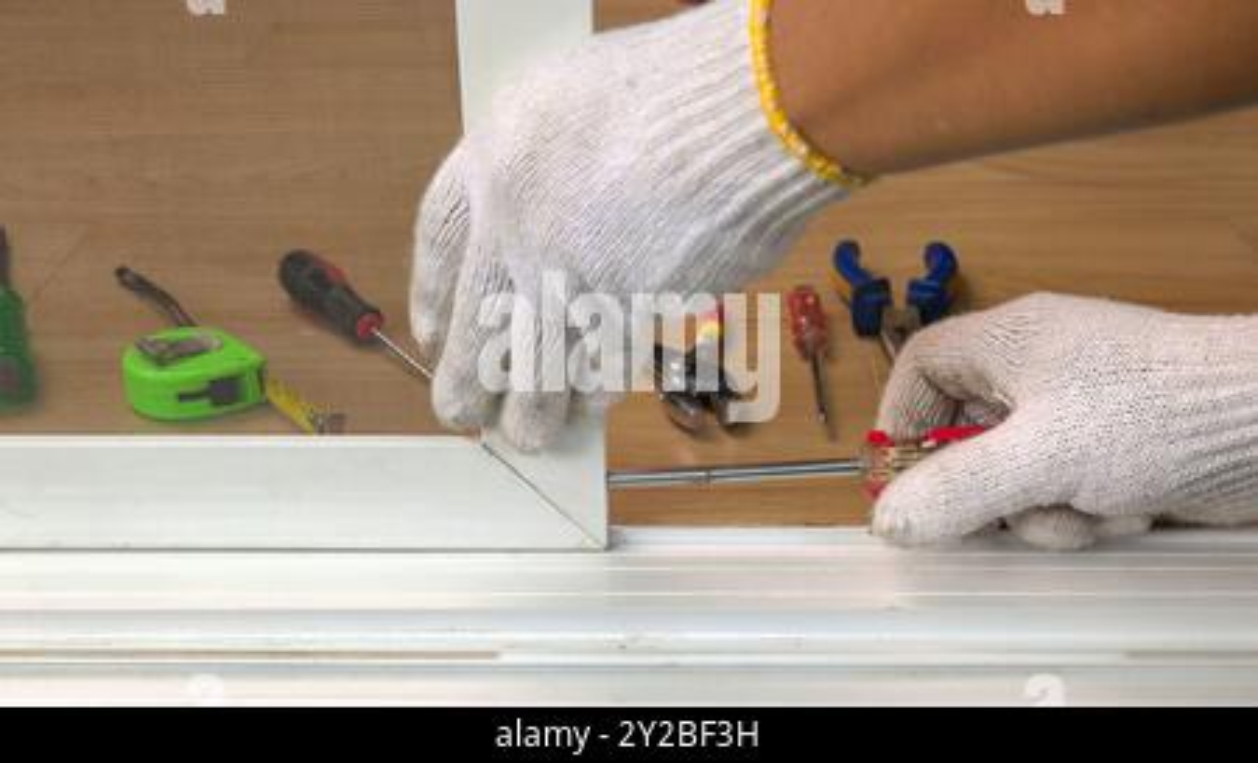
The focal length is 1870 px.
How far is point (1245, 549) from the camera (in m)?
0.946
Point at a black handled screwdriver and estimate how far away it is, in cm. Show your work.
Location: (339, 303)
Edges: (283, 261), (429, 378)
Size in pixels = √((429 − 283)² + (378 − 261)²) = 187 px
Real size ≈ 9.1 cm
Distance = focal length × real size ÷ size in pixels = 1870 × 9.1 ÷ 187 = 91.0 cm
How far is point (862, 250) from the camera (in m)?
1.164
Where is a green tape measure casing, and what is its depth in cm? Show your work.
Location: (194, 375)
Edges: (124, 375), (264, 375)
Size in pixels = 264 − 124 = 140 px
Real size ≈ 6.8 cm
Distance = focal length × real size ÷ size in pixels = 1870 × 6.8 ÷ 140 = 90.8 cm
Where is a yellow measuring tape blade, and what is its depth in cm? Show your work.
Location: (303, 409)
Edges: (266, 387), (342, 431)
Size in pixels = √((342 − 266)² + (431 − 387)²) = 88 px
Real size ≈ 4.3 cm
Distance = focal length × real size ÷ size in pixels = 1870 × 4.3 ÷ 88 = 91.4 cm
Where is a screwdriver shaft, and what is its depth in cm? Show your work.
Location: (739, 473)
Edges: (608, 482), (865, 468)
Size in pixels = √((865 − 608)² + (482 − 468)²) = 257 px
Real size ≈ 14.4 cm
Distance = focal length × real size ÷ size in pixels = 1870 × 14.4 ÷ 257 = 104.8 cm
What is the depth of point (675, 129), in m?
0.767
